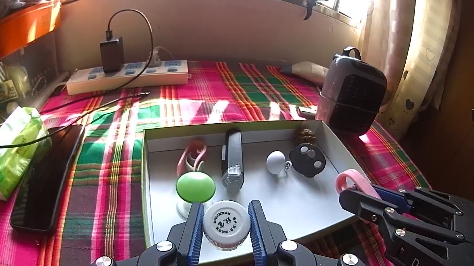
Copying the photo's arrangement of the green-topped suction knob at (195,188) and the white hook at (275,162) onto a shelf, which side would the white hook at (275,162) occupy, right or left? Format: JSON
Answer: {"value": "right"}
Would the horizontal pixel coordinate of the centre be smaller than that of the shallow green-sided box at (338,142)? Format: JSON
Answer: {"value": "yes"}
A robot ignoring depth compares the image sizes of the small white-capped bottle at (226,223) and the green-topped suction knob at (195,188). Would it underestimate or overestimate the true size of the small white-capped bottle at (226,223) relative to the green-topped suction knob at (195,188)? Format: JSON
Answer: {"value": "overestimate"}
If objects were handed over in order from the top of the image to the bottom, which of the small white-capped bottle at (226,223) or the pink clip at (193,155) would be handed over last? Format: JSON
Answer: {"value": "the small white-capped bottle"}
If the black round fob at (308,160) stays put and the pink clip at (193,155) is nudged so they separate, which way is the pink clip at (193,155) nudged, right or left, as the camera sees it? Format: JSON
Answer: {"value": "left"}
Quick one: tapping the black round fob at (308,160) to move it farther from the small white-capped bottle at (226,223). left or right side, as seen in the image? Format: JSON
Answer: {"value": "left"}
